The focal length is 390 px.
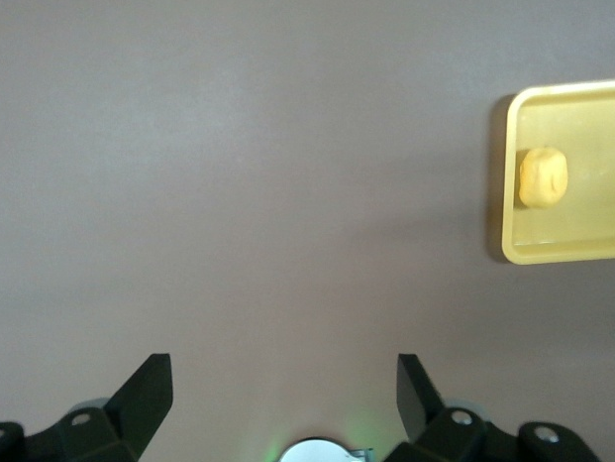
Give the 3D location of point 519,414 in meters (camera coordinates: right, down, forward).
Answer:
(0.378, 0.328, 0.674)

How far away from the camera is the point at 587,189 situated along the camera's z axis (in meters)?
0.586

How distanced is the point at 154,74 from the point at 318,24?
9.89 inches

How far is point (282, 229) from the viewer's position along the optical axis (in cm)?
61.6

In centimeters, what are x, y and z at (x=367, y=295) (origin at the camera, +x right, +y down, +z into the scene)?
(10.0, 10.8, 63.5)

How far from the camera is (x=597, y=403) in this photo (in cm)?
66.2

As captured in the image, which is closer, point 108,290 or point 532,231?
point 532,231

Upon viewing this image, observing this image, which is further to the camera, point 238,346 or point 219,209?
point 238,346

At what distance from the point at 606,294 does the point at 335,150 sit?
50.2 cm

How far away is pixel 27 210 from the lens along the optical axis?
624mm

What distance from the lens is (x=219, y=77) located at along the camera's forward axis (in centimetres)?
56.8

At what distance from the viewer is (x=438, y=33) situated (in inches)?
21.35

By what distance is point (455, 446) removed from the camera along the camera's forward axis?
0.093 meters

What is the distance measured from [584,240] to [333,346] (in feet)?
1.444

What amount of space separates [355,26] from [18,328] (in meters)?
0.754

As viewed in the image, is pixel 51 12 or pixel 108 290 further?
pixel 108 290

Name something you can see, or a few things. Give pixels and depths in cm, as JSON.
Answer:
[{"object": "tray", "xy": [558, 253], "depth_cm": 58.9}, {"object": "potato", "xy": [542, 176], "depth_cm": 54.4}]

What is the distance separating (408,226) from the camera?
1.994ft
